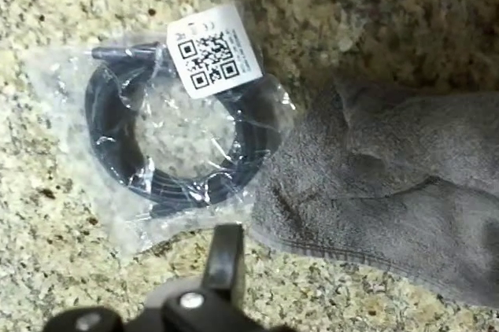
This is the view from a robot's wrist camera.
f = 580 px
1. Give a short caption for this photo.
Bagged coiled cable beside a gray cloth
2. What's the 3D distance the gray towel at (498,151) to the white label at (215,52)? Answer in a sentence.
The estimated distance from the white label at (215,52) to the gray towel at (498,151) is 18.3 cm.
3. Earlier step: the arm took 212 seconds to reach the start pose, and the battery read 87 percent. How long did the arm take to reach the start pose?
The arm took 212 seconds to reach the start pose.
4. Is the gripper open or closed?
Can't tell from this view
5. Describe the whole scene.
A coiled dark cable in a clear plastic bag lies on a speckled stone surface, with a white label bearing a QR code on it. A gray cloth lies to its right. Part of a dark gripper shows at the bottom of the photo.
